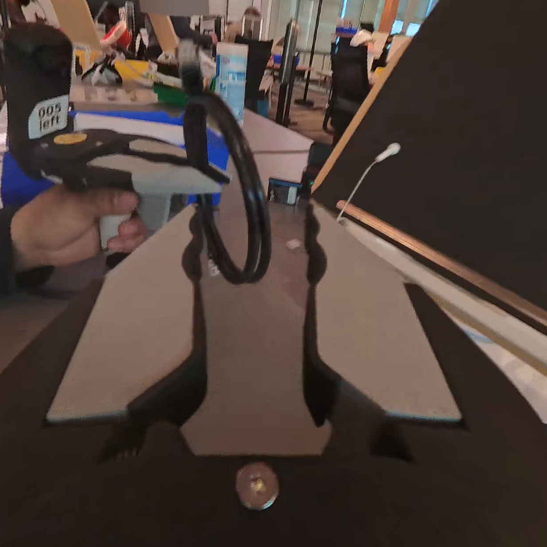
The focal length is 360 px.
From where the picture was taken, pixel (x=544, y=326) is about 10 inches away.
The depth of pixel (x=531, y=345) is 9 inches.
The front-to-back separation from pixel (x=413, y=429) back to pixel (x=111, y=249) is 10 inches.
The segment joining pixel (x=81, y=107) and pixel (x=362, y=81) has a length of 79 inches.
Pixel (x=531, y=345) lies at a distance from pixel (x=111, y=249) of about 13 inches.
